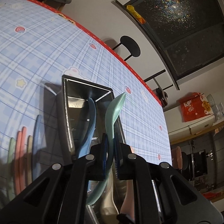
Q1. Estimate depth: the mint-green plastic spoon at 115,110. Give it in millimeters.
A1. Roughly 123 mm.

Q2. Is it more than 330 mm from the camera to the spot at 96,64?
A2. No.

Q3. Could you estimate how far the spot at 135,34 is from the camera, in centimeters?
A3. Roughly 87.7 cm.

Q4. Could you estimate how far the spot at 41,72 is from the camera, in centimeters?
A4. Roughly 13.4 cm.

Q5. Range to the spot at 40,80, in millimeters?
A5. Roughly 130 mm.

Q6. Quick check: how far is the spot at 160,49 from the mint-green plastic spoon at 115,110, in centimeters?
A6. Roughly 128.5 cm.

